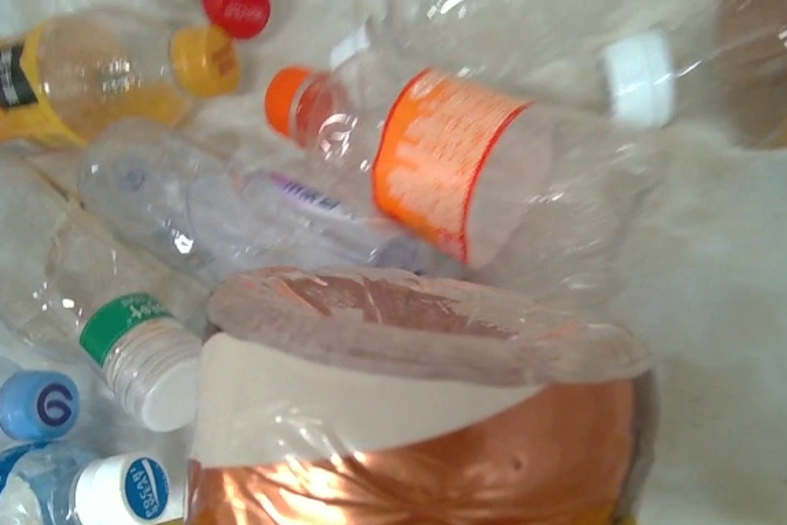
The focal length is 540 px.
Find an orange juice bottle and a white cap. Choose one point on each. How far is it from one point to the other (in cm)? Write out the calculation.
Orange juice bottle: at (44, 88), depth ≈ 25.2 cm
White cap: at (640, 69), depth ≈ 16.7 cm
Offset in the image plane ≈ 24.2 cm
Depth offset = 25.2 - 16.7 = 8.5 cm
Straight-line distance = √(offset in the image plane² + depth offset²) = √(24.2² + 8.5²) = 25.6 cm
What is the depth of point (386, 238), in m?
0.192
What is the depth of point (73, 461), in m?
0.223
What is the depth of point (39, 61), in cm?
24.9
